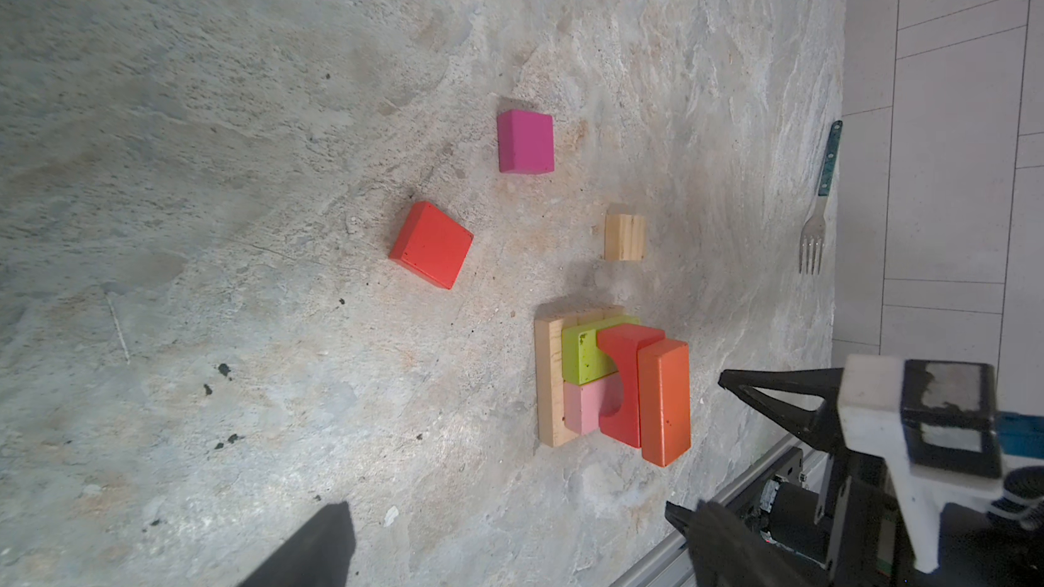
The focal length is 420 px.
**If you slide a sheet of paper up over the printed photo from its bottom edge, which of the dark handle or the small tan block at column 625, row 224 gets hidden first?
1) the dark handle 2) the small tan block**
2

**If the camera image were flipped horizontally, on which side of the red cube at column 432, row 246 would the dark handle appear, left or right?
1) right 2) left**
2

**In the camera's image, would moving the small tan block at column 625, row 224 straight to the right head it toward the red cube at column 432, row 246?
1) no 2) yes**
1

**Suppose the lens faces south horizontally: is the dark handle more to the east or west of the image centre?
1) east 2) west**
2

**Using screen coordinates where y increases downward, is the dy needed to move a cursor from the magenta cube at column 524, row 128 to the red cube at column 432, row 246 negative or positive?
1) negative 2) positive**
2

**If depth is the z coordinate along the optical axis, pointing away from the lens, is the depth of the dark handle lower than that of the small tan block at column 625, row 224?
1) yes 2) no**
2

